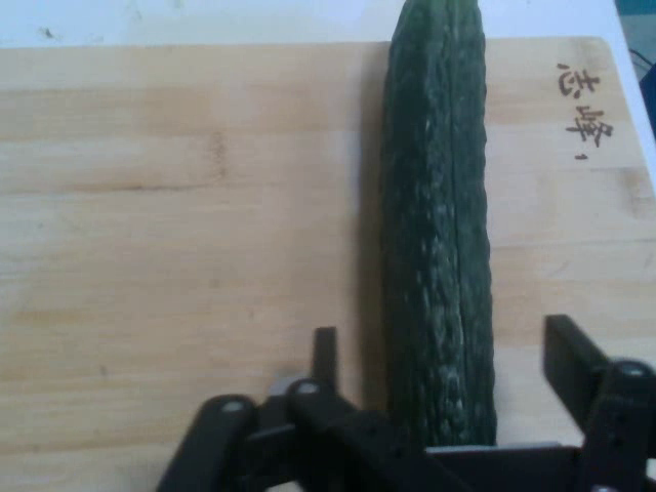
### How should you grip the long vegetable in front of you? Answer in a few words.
Gently but firmly, without crushing it

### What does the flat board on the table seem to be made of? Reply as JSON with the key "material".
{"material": "wood"}

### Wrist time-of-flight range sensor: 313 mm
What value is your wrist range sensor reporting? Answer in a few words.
313 mm

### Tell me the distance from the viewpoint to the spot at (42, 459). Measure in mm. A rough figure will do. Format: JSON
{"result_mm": 205}

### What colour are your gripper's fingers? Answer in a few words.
Black

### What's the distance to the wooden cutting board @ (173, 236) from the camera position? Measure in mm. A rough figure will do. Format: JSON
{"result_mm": 239}

